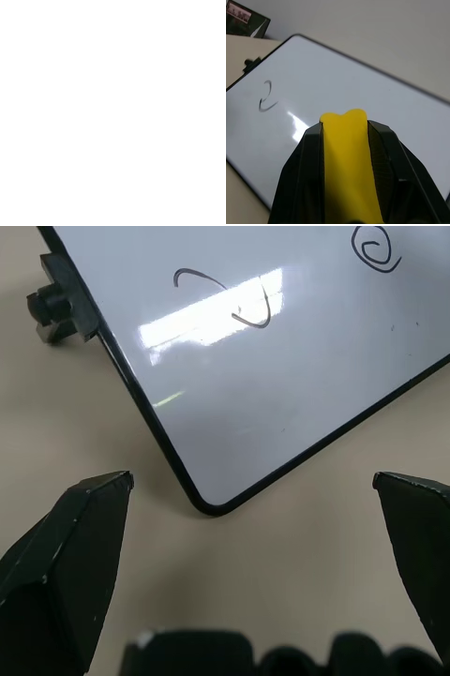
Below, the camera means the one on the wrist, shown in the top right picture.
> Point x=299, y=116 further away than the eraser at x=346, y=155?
yes
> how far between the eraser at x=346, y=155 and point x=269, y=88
about 183 mm
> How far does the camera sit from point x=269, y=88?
about 241 mm
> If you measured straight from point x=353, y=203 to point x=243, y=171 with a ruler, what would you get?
about 150 mm
